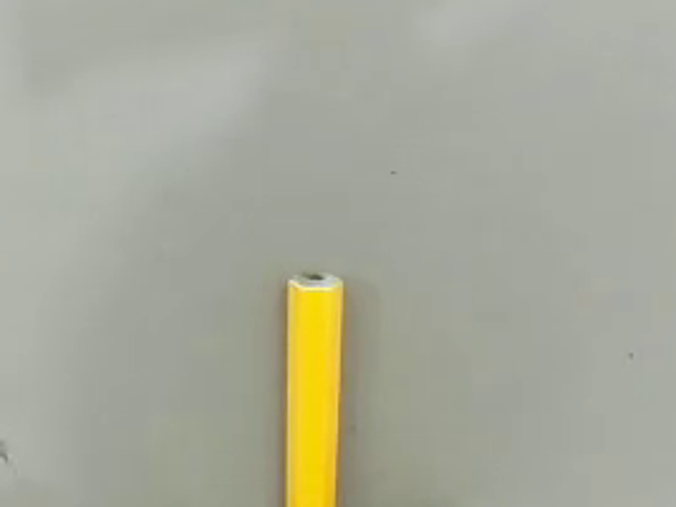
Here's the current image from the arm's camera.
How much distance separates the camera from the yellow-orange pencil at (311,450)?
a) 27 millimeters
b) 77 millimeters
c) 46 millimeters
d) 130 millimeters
d
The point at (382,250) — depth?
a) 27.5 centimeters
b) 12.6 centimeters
b
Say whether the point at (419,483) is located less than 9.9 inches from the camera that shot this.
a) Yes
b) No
a
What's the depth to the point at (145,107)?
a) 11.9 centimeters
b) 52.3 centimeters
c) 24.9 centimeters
a
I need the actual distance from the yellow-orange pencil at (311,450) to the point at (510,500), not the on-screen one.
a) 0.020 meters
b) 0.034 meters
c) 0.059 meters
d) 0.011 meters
b
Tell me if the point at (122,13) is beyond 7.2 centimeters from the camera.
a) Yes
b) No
a
